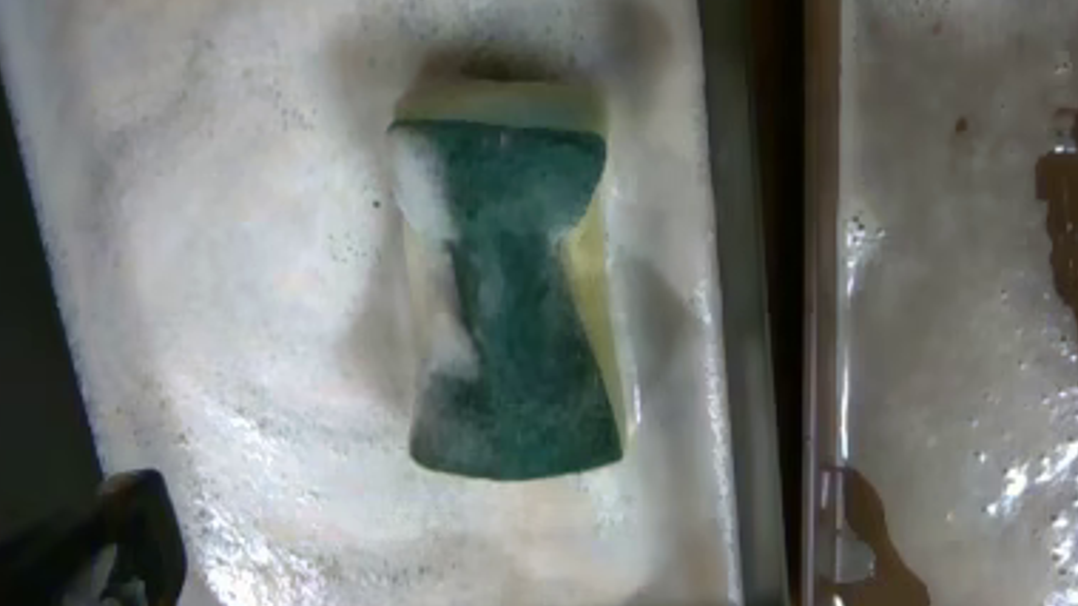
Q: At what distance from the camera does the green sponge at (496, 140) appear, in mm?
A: Close to 203 mm.
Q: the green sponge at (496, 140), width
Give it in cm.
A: About 4.7 cm across.
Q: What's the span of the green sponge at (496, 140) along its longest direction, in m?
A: I make the green sponge at (496, 140) about 0.095 m.
